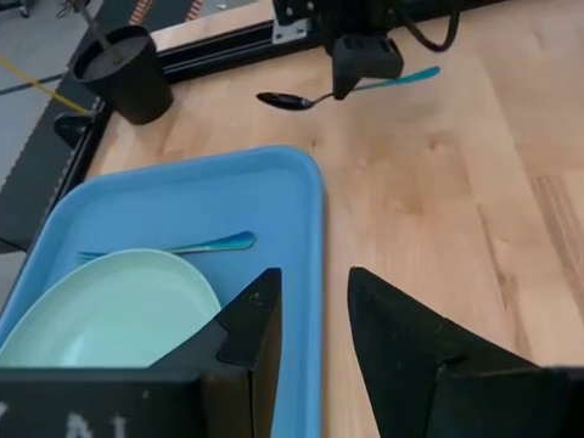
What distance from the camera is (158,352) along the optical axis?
365 mm

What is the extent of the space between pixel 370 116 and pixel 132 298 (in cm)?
33.0

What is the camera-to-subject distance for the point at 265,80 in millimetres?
551

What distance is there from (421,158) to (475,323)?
0.565 ft

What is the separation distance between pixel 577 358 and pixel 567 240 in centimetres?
9.4

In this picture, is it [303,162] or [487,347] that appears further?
[303,162]

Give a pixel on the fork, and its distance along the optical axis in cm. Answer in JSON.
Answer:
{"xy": [224, 243], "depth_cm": 41.4}

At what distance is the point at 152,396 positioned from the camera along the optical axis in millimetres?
35

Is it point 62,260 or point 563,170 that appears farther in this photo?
point 62,260

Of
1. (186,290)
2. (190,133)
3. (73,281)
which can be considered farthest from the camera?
(190,133)

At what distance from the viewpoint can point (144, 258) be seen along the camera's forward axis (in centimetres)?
39.9

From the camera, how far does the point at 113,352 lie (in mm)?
380

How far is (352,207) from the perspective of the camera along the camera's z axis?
39.5cm

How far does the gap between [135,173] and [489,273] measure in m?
0.409

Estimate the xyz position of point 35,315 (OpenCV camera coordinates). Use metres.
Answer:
(-0.265, 0.100, 0.397)

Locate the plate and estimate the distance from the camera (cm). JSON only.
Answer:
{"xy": [108, 309], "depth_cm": 40.8}

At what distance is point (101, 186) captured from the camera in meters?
0.505

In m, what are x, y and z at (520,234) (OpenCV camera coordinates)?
(0.190, 0.013, 0.331)

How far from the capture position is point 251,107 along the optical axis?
52.8 centimetres
